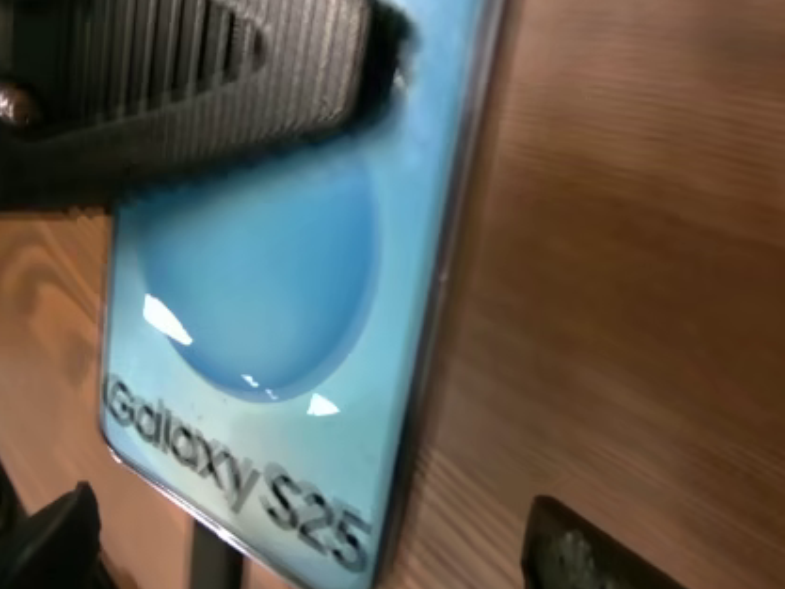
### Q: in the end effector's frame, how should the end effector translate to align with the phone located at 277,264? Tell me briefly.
Approximately 5 millimeters left and 38 millimeters up.

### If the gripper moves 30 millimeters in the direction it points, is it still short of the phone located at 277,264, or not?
no

